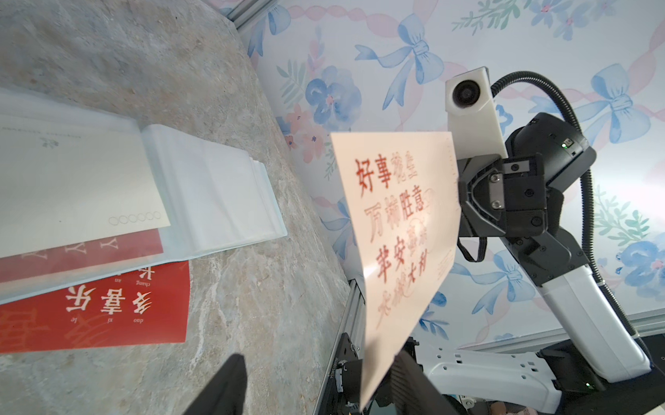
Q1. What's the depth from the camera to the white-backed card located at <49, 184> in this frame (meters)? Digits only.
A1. 0.183

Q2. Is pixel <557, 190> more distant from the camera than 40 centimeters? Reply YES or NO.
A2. NO.

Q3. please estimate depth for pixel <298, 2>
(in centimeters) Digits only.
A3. 65.6

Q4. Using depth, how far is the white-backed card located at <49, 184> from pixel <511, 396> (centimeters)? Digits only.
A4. 59.5

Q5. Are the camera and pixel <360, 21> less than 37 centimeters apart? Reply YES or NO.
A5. NO.

